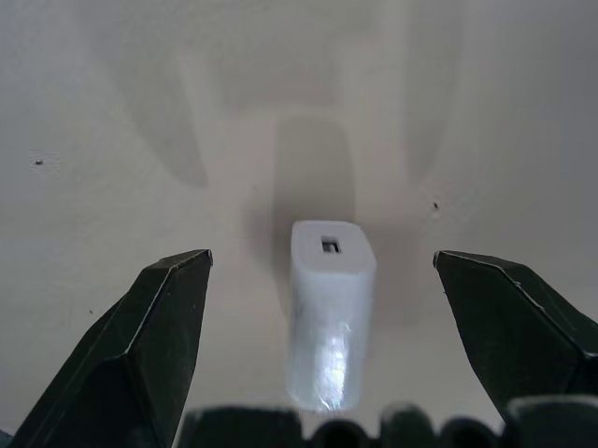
pixel 163,413 further from lens than pixel 47,158
True or false?
false
How far away from the viewer does pixel 452,56 sit?
11.1 centimeters
Depth estimate for pixel 463,117, please.
11.7 centimeters
How far do you reckon pixel 84,222 is from pixel 452,56?
13.0 centimeters
So how far is pixel 47,158 from pixel 255,245?
7.2 centimeters
Check: pixel 380,80 nearer than 20 centimeters to camera? True or false?
true
What's the length of the vector from pixel 163,413 to pixel 463,117?
11.6 centimeters
